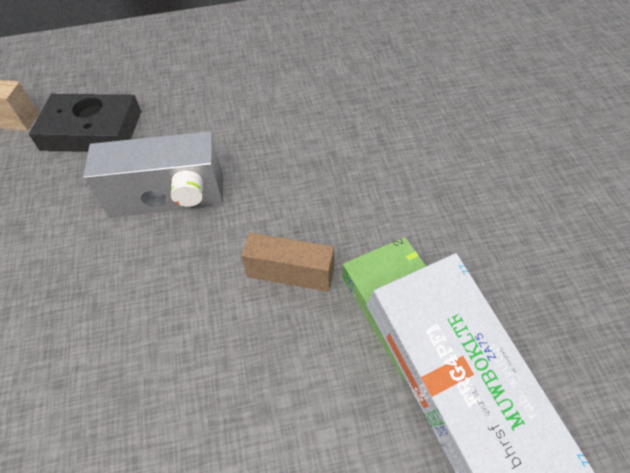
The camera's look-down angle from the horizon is 55 degrees.
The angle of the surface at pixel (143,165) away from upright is 90 degrees.
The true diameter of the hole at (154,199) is 2.3 cm.
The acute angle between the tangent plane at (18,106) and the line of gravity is 0 degrees.
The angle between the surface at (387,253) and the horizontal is 0 degrees.
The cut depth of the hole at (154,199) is 1.3 cm.
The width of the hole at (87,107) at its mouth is 3.1 cm.
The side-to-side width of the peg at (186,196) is 2.6 cm.
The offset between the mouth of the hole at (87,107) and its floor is 1.2 cm.
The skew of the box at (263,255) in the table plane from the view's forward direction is 75 degrees.
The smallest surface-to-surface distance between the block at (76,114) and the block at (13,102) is 2.3 cm.
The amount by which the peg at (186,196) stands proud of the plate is 1.8 cm.
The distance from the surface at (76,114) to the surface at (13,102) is 6.0 cm.
